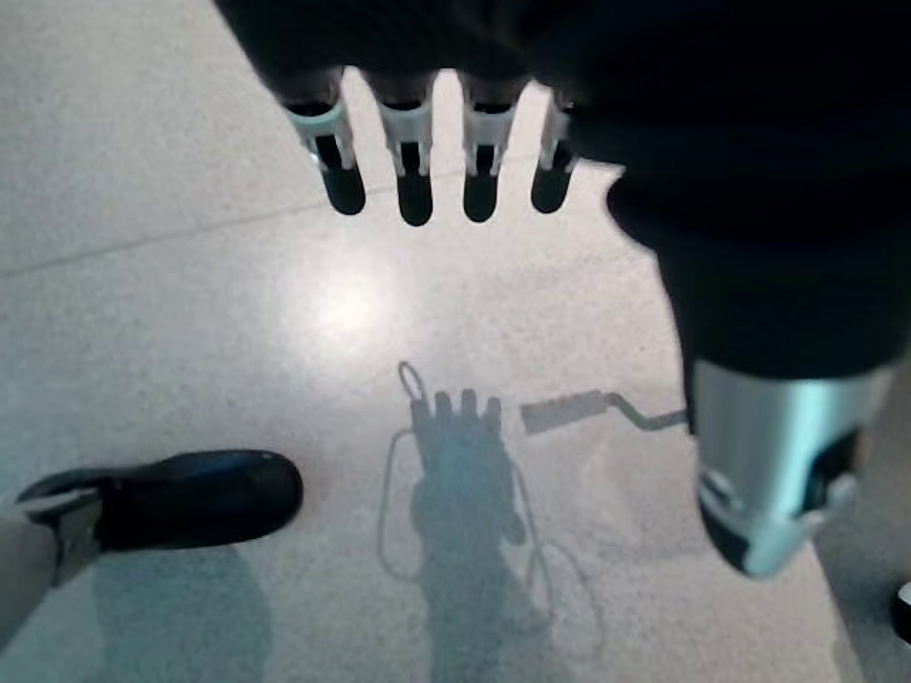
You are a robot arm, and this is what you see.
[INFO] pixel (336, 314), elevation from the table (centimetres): 0.0
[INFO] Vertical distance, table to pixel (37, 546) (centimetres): 10.0
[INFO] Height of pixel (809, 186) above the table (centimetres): 35.0
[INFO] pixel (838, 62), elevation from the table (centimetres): 36.5
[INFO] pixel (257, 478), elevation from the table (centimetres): 2.3
